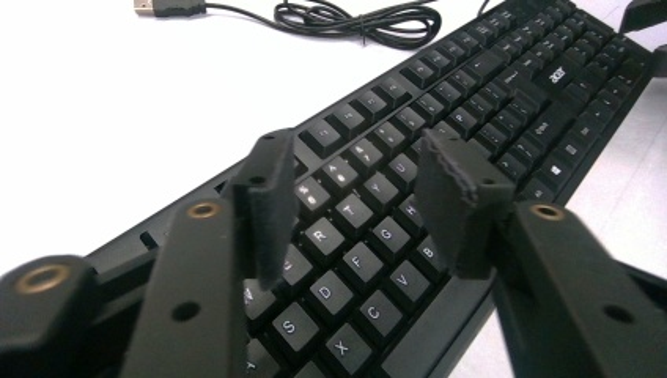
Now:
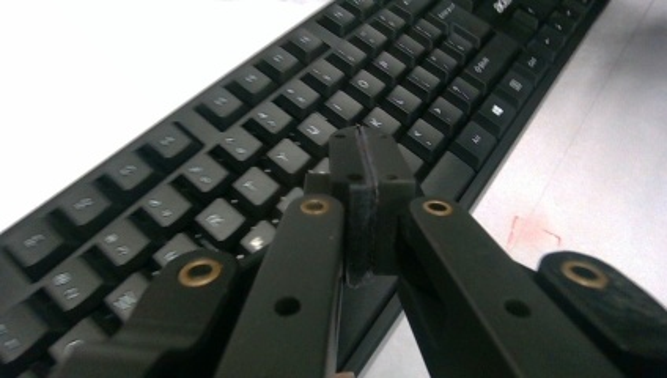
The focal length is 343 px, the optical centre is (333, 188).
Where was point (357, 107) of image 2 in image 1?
hidden
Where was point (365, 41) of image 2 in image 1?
[442, 95]
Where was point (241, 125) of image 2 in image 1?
[340, 155]
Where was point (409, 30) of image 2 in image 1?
[480, 90]
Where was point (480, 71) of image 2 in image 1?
[540, 133]
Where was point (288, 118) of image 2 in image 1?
[380, 155]
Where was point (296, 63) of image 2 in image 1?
[385, 107]
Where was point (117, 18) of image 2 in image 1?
[222, 46]
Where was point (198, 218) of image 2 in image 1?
[306, 232]
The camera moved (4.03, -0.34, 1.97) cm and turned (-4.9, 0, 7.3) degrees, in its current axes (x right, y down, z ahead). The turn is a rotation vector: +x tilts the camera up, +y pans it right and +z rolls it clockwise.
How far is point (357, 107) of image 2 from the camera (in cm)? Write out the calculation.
Match in image 1: hidden, so can't triangulate
Depth by eye ≈ 15.8 cm
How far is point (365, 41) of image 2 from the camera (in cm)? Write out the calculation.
Match in image 1: (442, 95)
Lens distortion: small
Without the rotation = (442, 95) rotated by (4.9, 0, -7.3) degrees = (430, 49)
Shift in x = 430 - 365 = 65 px
Pixels from centre = 430 - 333 = 97 px
Depth = (focal length × move right - pixels from centre × move ahead) / shift = (343 × 4.03 - 97 × 1.97) / 65 = (1382.29 - 191.09) / 65 = 1191.2 / 65 = 18.3 cm
